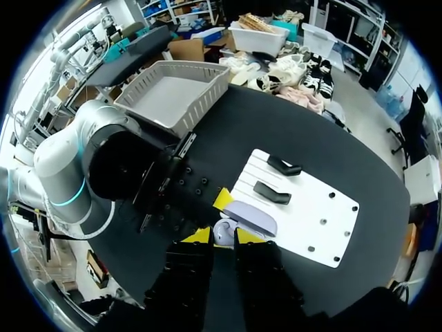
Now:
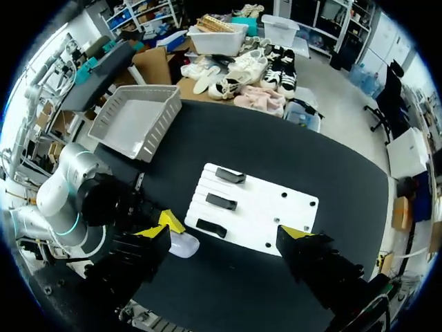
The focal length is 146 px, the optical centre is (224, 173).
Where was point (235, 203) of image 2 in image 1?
[289, 196]
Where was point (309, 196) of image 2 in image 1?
[352, 200]
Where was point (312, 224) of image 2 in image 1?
[352, 230]
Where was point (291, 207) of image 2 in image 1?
[337, 209]
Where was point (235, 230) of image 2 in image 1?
[281, 228]
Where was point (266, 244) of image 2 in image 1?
[309, 248]
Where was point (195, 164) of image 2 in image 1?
[240, 149]
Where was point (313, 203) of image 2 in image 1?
[356, 208]
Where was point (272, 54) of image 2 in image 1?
[310, 62]
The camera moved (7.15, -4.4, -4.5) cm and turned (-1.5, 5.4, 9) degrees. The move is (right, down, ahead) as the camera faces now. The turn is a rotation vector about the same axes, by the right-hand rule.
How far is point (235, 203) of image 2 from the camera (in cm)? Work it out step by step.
Same point in image 1: (289, 196)
Lens distortion: too large to triangulate
Depth by eye ≈ 28.7 cm
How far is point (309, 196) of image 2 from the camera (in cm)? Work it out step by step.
Same point in image 1: (352, 200)
Lens distortion: too large to triangulate
Depth by eye ≈ 31.1 cm
